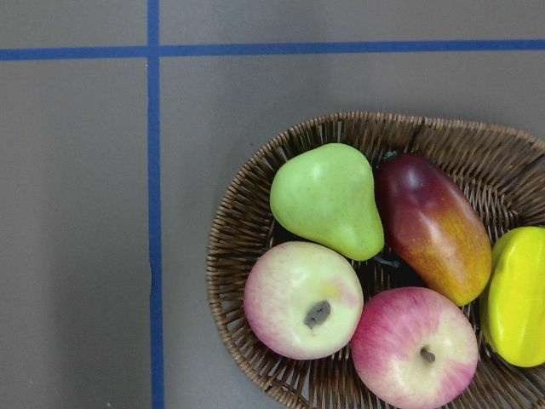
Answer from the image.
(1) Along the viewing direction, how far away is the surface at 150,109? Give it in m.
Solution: The depth is 0.332m.
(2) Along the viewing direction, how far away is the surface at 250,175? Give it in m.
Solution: The depth is 0.296m.
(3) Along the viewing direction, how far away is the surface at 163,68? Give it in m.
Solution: The depth is 0.335m.
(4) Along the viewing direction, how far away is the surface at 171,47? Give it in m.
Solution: The depth is 0.337m.
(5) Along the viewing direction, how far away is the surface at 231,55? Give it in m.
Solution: The depth is 0.339m.
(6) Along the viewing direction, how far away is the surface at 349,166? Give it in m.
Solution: The depth is 0.266m.
